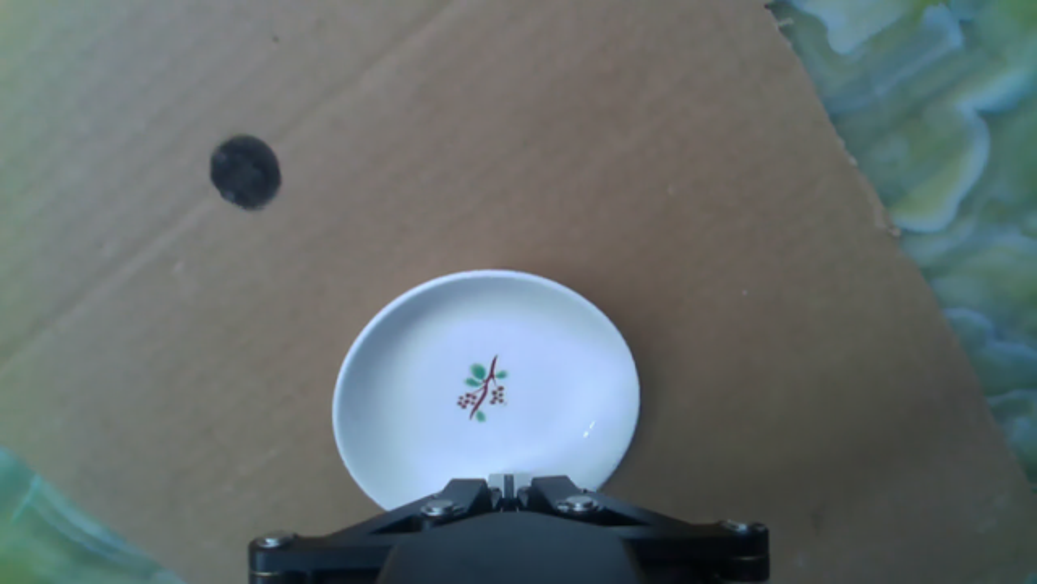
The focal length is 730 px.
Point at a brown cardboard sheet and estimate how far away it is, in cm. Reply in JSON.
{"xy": [585, 143], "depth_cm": 23.2}
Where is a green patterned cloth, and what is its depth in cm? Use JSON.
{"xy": [919, 64], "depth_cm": 24.1}
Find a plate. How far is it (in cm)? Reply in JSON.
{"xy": [488, 388], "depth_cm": 24.1}
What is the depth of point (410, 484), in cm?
24.5
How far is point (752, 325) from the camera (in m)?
0.27
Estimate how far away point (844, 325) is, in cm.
27.1
